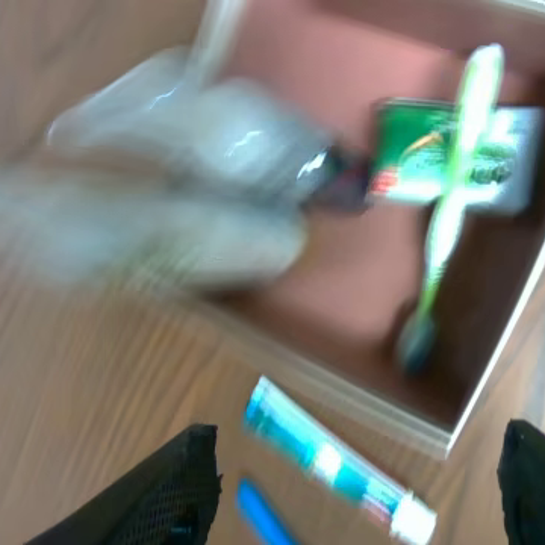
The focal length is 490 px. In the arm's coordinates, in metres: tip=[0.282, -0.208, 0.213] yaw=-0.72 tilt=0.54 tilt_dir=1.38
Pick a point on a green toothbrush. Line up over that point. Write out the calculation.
Green toothbrush: at (480, 84)
Going straight down, the gripper lands at: (448, 331)
Error right in the picture ≈ 0.019 m
Error up in the picture ≈ 0.136 m
Picture right, in the arm's axes = (cos(yaw), sin(yaw)) = (cos(-0.72), sin(-0.72)) = (0.752, -0.659)
Picture up, in the arm's axes = (-sin(yaw), cos(yaw)) = (0.659, 0.752)
Move = error right × picture right + error up × picture up = 0.019 × (0.752, -0.659) + 0.136 × (0.659, 0.752) = (0.104, 0.090) m
New position = tip + move = (0.282, -0.208) + (0.104, 0.090) = (0.386, -0.118) m
Length of the move = √(0.104² + 0.090²) = 0.138 m
Lined up before the move (within 0.02 m)? 0.138 ≥ 0.02, so no
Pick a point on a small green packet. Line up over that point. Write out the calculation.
Small green packet: at (415, 121)
Going straight down, the gripper lands at: (448, 331)
Error right in the picture ≈ -0.017 m
Error up in the picture ≈ 0.123 m
Picture right, in the arm's axes = (cos(yaw), sin(yaw)) = (cos(-0.72), sin(-0.72)) = (0.752, -0.659)
Picture up, in the arm's axes = (-sin(yaw), cos(yaw)) = (0.659, 0.752)
Move = error right × picture right + error up × picture up = -0.017 × (0.752, -0.659) + 0.123 × (0.659, 0.752) = (0.068, 0.104) m
New position = tip + move = (0.282, -0.208) + (0.068, 0.104) = (0.350, -0.104) m
Length of the move = √(0.068² + 0.104²) = 0.124 m
Lined up before the move (within 0.02 m)? 0.124 ≥ 0.02, so no
